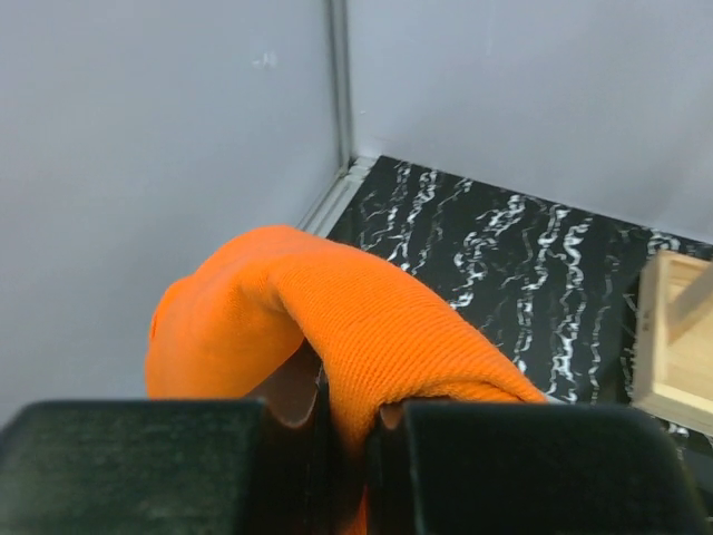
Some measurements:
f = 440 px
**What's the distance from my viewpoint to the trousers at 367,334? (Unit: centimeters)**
I'd say 8 centimeters.

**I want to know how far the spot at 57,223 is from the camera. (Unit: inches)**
Looks like 14 inches.

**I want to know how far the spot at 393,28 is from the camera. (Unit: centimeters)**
About 65 centimeters.

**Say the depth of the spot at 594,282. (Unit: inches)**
Approximately 26 inches.

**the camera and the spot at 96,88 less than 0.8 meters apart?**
yep

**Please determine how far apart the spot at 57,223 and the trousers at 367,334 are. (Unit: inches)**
15 inches or so.

